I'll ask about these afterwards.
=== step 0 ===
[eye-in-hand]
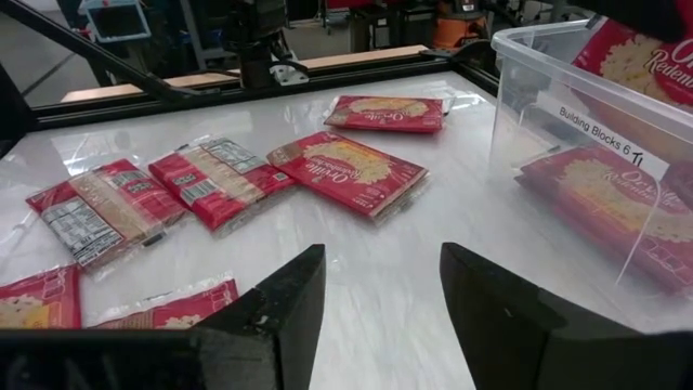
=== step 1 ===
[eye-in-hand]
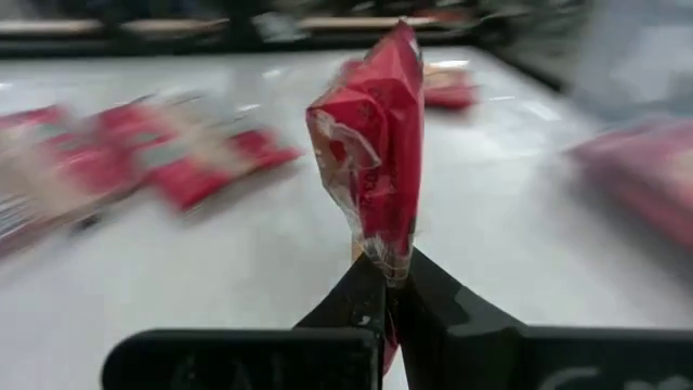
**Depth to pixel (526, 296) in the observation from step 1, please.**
7.8 in

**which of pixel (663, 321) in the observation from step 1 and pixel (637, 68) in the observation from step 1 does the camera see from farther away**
Pixel (637, 68) in the observation from step 1

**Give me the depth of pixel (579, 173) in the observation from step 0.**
10.5 in

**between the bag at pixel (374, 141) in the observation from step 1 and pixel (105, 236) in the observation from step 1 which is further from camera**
Pixel (105, 236) in the observation from step 1

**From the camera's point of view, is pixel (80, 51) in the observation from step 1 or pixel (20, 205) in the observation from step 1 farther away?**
Pixel (80, 51) in the observation from step 1

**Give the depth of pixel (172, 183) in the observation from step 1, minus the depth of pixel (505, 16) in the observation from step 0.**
-103.1 in

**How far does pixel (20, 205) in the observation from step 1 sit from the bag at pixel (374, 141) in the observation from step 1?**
9.5 in

